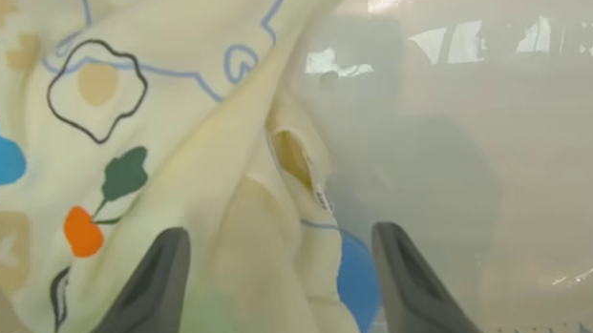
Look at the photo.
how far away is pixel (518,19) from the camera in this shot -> 5.8 in
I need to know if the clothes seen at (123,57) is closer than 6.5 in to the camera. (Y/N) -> Y
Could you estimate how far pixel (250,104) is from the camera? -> 4.8 in
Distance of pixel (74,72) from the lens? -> 4.3 in
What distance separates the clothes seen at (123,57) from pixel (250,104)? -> 1.3 in
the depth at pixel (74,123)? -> 4.3 in
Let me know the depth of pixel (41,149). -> 4.4 in
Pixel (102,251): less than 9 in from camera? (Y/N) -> Y
